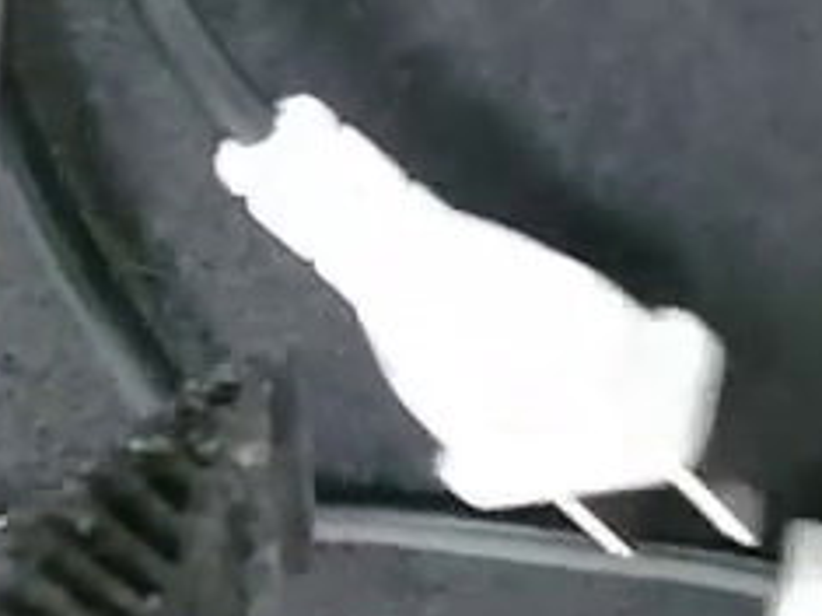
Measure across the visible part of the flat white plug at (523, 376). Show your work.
Physical span ≈ 4.9 cm
Edge pixels: (260, 226), (737, 499)
Apparent span = √((737 - 260)² + (499 - 226)²) = 550 px
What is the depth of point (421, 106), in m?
0.126
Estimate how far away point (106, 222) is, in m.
0.135
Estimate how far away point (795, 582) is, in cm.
13.4
